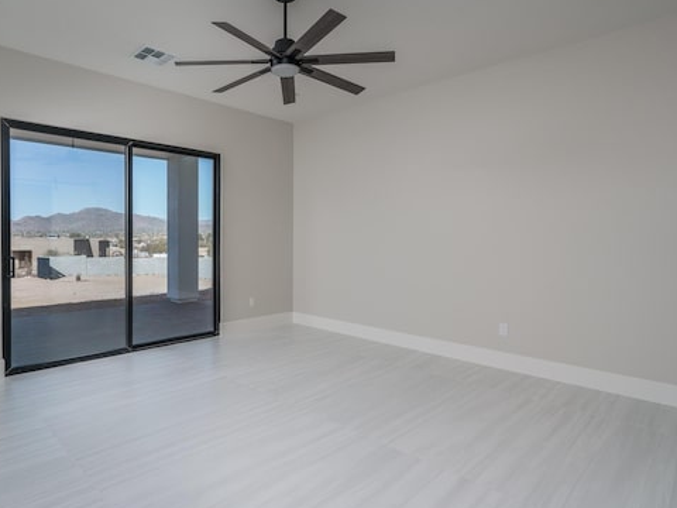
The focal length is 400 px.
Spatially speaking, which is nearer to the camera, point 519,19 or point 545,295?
point 519,19

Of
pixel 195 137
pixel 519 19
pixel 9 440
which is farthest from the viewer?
pixel 195 137

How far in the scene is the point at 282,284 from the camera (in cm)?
620

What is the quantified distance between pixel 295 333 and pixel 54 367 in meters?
2.85

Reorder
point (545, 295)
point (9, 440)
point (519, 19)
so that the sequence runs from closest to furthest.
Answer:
point (9, 440) < point (519, 19) < point (545, 295)

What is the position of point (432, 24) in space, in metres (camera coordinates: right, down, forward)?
(0.77, -1.93, 3.43)

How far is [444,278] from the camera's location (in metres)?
4.78

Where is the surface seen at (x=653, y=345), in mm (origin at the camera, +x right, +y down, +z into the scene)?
(2554, 736, 3656)

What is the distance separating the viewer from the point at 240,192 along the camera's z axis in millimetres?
5562

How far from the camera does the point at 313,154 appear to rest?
19.8 ft

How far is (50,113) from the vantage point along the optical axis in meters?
3.74

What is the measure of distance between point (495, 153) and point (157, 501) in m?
4.19

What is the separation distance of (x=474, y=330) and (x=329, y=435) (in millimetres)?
2375

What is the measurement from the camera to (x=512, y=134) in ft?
14.0

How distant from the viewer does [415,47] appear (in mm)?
3821

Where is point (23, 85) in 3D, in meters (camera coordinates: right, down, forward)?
(-3.06, -1.64, 3.56)

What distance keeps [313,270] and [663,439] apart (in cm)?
413

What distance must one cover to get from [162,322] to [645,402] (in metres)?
5.36

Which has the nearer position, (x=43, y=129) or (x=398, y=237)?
(x=43, y=129)

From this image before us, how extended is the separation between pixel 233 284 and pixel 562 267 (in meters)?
3.85

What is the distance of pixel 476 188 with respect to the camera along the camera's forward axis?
14.9ft

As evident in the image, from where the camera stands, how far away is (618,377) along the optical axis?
3795 mm
